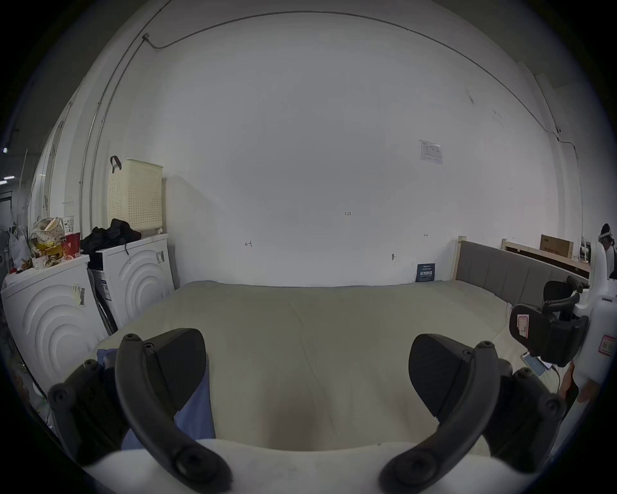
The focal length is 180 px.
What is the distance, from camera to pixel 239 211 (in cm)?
112.6

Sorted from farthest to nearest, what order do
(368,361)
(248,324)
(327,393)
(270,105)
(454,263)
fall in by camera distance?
(454,263) → (270,105) → (248,324) → (368,361) → (327,393)

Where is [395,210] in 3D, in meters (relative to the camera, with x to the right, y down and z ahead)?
(0.579, -0.251, 1.126)

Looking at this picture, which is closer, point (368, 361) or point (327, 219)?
point (368, 361)

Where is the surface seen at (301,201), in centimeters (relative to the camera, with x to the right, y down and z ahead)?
(-4.9, -29.2, 111.7)

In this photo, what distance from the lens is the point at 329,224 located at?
1142mm

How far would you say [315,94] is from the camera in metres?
0.978

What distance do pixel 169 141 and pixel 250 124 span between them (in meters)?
0.712

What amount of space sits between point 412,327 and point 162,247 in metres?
1.490

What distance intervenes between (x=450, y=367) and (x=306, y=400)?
0.462 m

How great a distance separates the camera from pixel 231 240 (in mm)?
1157

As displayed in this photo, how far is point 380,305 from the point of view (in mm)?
866

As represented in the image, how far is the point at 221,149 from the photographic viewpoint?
1.048 m

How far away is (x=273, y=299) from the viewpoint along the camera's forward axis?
0.955m

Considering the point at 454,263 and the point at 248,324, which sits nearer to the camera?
the point at 248,324

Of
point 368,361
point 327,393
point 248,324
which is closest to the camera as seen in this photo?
point 327,393

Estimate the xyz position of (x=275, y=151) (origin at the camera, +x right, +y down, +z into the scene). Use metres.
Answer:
(-0.218, -0.618, 1.061)

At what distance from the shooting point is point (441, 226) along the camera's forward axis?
1.143 metres

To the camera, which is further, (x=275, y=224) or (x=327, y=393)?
(x=275, y=224)

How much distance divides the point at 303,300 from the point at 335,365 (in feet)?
1.601

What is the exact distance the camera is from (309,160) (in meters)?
1.072

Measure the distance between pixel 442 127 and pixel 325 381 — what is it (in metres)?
1.792

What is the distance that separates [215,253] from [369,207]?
1091 mm
